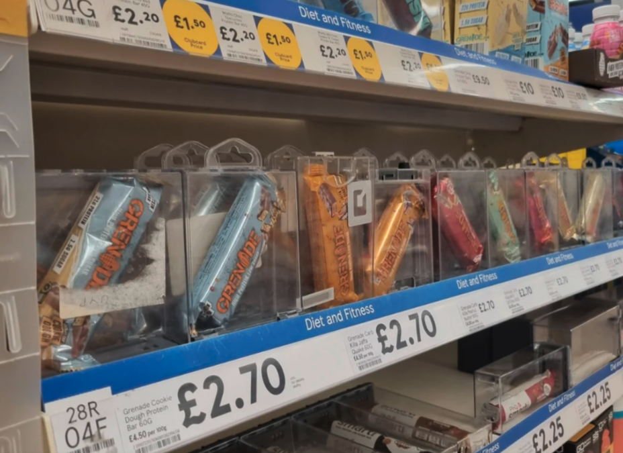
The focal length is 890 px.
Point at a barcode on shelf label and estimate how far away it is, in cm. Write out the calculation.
Pixel: (73, 20)
Opposite edges: (45, 15), (99, 24)
Apparent span = √((99 - 45)² + (24 - 15)²) = 55 px
Actual span ≈ 3.7 cm
Distance from the camera = focal length · actual span / apparent span = 890 · 3.7 / 55 = 59.9 cm
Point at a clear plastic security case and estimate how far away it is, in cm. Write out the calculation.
Pixel: (107, 265)
Opposite edges: (90, 366), (123, 172)
Apparent span = √((123 - 90)² + (366 - 172)²) = 197 px
Actual span ≈ 14.9 cm
Distance from the camera = focal length · actual span / apparent span = 890 · 14.9 / 197 = 67.3 cm
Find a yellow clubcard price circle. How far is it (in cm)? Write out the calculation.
Pixel: (279, 43)
Opposite edges: (262, 18), (296, 68)
Apparent span = √((296 - 262)² + (68 - 18)²) = 60 px
Actual span ≈ 5.0 cm
Distance from the camera = focal length · actual span / apparent span = 890 · 5.0 / 60 = 74.2 cm
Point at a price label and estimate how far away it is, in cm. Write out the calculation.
Pixel: (323, 51)
Opposite edges: (293, 25), (356, 76)
Apparent span = √((356 - 293)² + (76 - 25)²) = 81 px
Actual span ≈ 7.0 cm
Distance from the camera = focal length · actual span / apparent span = 890 · 7.0 / 81 = 76.9 cm
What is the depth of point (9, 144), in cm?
56.6
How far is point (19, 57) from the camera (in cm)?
57.0
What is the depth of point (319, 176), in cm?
81.1
